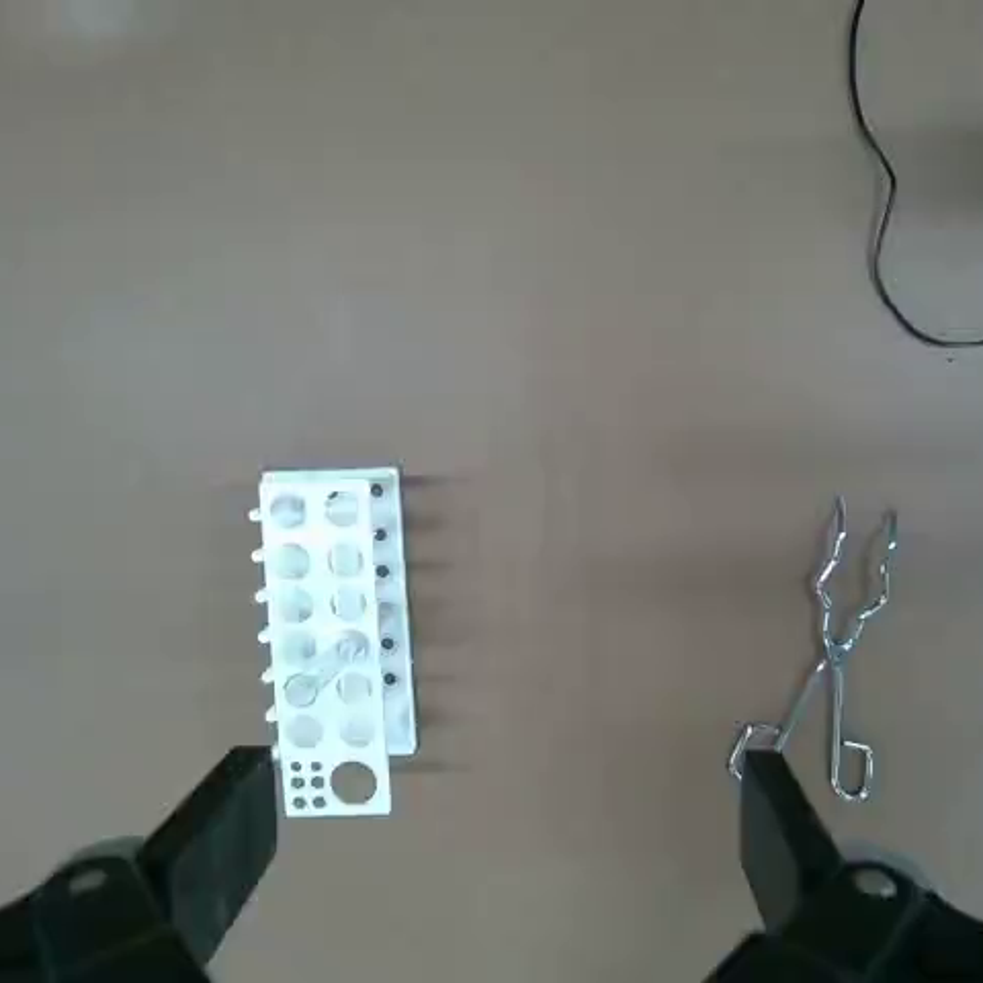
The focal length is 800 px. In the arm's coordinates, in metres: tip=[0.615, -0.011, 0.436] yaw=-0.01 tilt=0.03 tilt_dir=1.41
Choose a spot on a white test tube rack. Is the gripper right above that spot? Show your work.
White test tube rack: pixel (336, 642)
Going straight down, the gripper lands at: (552, 512)
Error right in the image ≈ -0.136 m
Error up in the image ≈ -0.071 m
Image right, in the arm's axes = (cos(yaw), sin(yaw)) = (cos(-0.01), sin(-0.01)) = (1.000, -0.010)
Image up, in the arm's axes = (-sin(yaw), cos(yaw)) = (0.010, 1.000)
Move = error right * image right + error up * image up = -0.136 * (1.000, -0.010) + (-0.071) * (0.010, 1.000) = (-0.137, -0.070) m
New position = tip + move = (0.615, -0.011) + (-0.137, -0.070) = (0.478, -0.081) m
Distance to move = sqrt((-0.137)^2 + (-0.070)^2) = 0.154 m
Lined up (within 0.02 m)? 0.154 >= 0.02, so no
